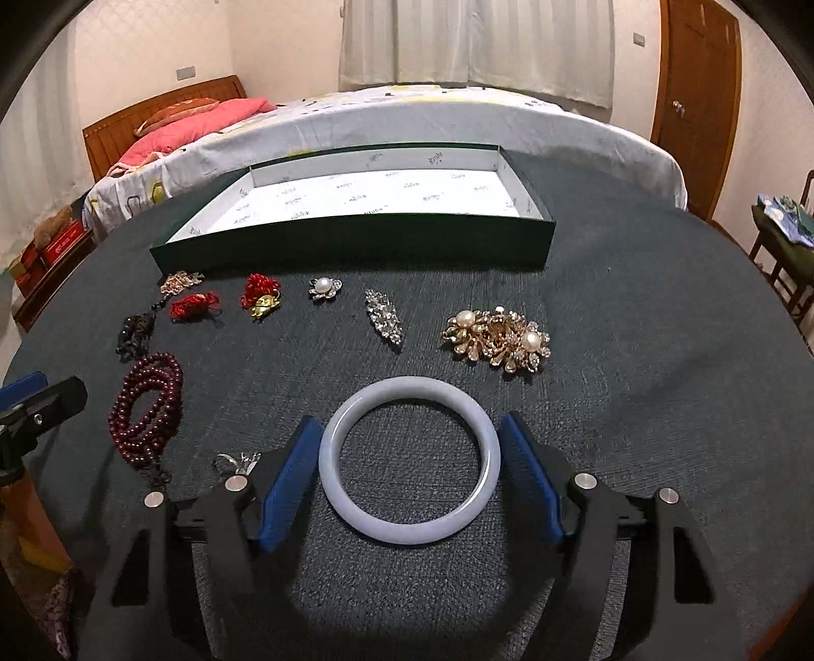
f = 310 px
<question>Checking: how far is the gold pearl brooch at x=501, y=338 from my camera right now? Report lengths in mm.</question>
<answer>143</answer>
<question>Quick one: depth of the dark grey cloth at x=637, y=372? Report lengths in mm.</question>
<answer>133</answer>
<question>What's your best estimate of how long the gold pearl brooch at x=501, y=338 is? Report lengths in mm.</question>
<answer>53</answer>
